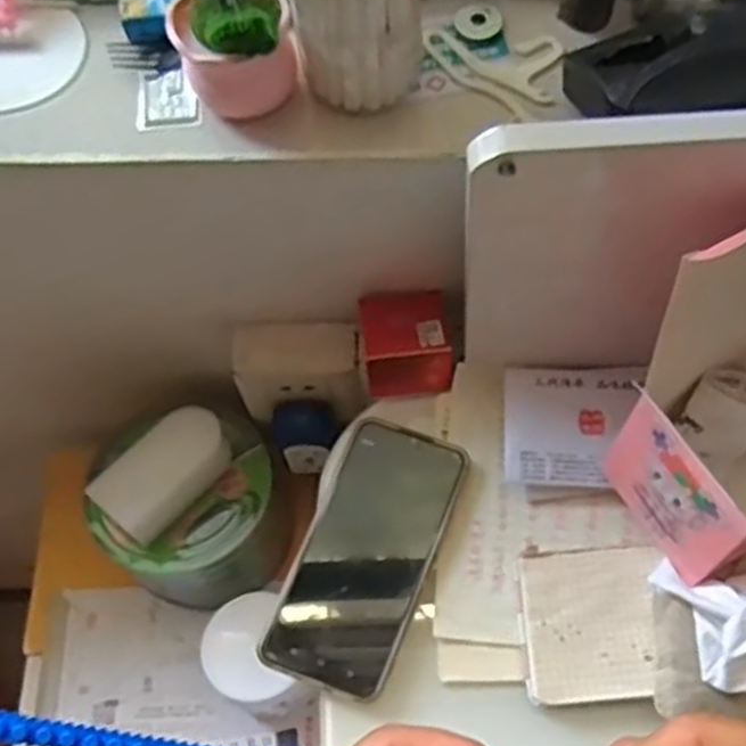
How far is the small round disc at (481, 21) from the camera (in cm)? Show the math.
Endpoints: (453, 23), (503, 23)
True span ≈ 2.7 cm
Apparent span = 503 - 453 = 50 px
Focal length ≈ 870 px
Distance from the camera = focal length · true span / apparent span = 870 · 2.7 / 50 = 47.0 cm
